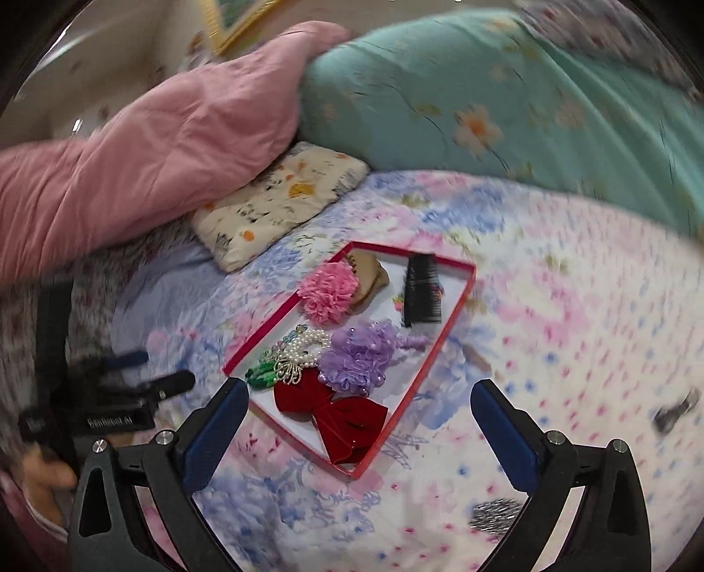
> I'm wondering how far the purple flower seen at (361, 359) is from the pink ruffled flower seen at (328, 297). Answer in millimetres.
104 mm
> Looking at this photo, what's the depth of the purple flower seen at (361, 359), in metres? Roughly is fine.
0.27 m
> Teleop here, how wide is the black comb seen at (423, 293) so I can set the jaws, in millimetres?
48 mm
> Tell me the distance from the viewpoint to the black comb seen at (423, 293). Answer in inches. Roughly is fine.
13 in
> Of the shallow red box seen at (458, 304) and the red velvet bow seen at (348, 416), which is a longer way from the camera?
The shallow red box
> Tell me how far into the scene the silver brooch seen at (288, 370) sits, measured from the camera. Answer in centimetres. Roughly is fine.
29 cm
